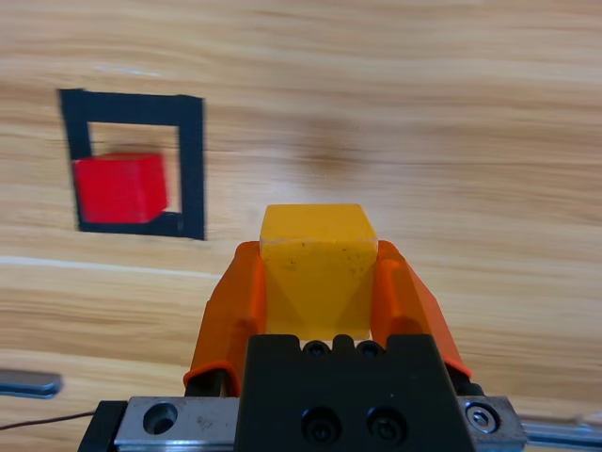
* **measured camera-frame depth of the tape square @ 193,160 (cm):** 26.1
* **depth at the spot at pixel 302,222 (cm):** 13.8
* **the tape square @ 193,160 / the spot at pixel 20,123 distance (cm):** 12.6
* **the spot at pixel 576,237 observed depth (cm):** 26.4
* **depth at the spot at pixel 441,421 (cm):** 6.5
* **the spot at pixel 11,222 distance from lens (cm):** 28.6
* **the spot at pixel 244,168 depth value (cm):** 26.1
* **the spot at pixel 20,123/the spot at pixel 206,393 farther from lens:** spot at pixel 20,123
